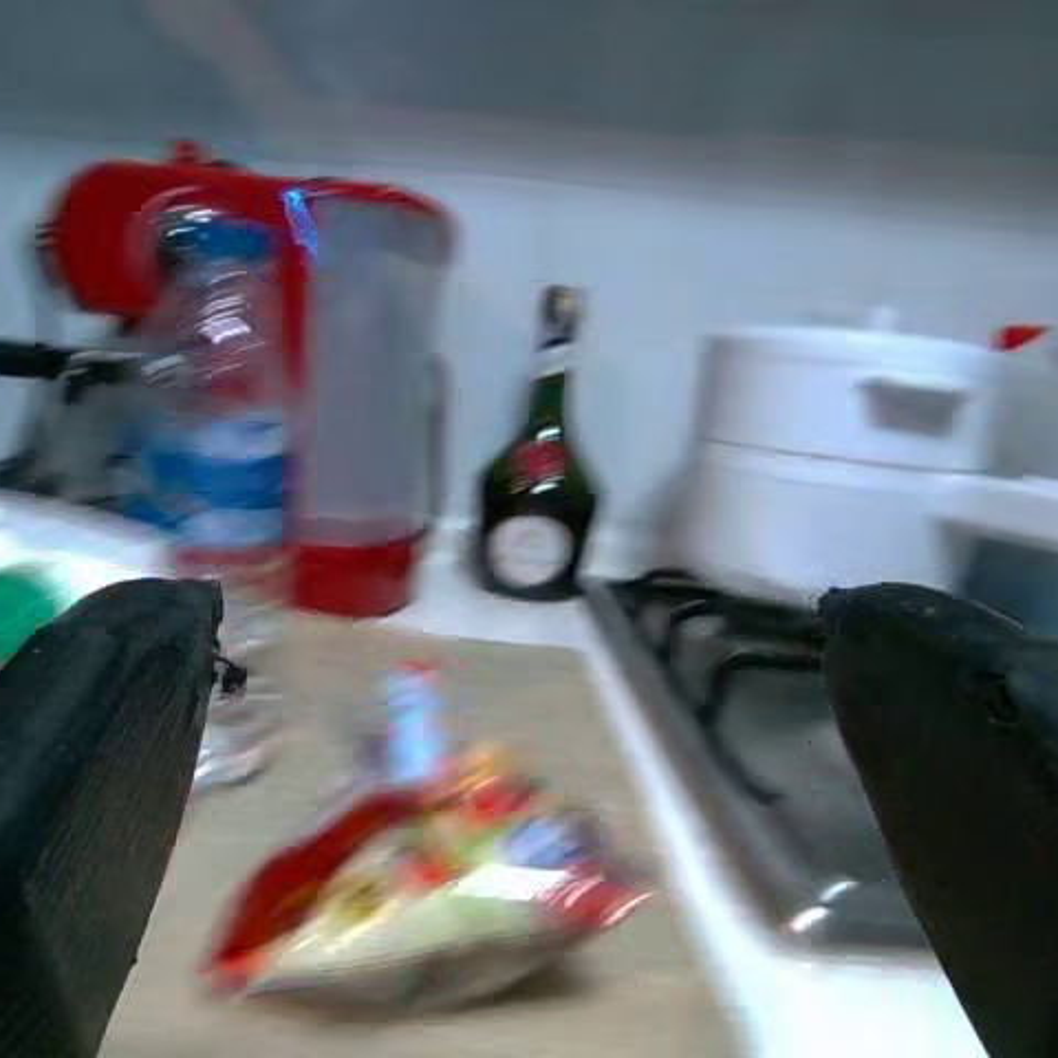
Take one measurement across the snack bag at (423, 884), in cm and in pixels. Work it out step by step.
True size ≈ 7.9 cm
Edges: (314, 998), (527, 778)
Apparent size = √((527 − 314)² + (998 − 778)²) = 306 px
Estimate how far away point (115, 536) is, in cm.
25.5
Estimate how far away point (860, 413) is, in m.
0.486
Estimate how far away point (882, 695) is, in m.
0.087
